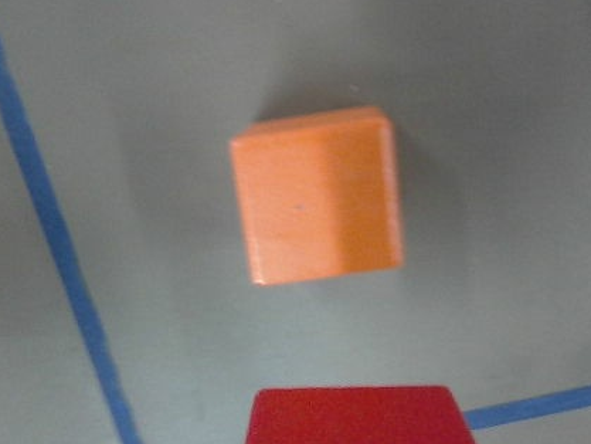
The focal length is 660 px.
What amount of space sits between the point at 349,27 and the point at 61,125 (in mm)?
113

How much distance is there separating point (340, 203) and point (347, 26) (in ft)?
0.236

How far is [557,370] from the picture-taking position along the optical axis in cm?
26.6

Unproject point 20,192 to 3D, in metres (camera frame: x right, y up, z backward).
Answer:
(-0.108, 0.012, -0.261)

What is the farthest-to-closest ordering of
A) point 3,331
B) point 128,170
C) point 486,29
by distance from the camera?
point 3,331 → point 128,170 → point 486,29

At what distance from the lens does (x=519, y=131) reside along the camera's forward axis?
24.4 cm

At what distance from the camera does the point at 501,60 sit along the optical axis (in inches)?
9.39

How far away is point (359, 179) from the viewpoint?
0.204 m

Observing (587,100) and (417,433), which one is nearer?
(417,433)

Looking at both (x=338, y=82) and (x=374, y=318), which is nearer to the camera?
(x=338, y=82)

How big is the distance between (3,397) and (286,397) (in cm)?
18.4

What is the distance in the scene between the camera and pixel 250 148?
8.05 inches

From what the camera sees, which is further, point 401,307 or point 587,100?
point 401,307

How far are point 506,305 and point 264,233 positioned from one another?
0.111 m

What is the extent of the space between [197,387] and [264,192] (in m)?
0.112

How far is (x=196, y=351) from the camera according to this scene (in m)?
0.274

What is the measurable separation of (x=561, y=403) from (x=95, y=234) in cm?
20.4

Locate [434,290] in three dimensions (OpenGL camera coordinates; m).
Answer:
(0.055, -0.027, -0.261)

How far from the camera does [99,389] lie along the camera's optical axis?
0.280 metres

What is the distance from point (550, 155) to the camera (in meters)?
0.246

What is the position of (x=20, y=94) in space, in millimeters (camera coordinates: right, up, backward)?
(-103, 48, -252)

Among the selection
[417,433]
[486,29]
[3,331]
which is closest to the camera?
[417,433]

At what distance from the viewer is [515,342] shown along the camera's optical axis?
264 millimetres
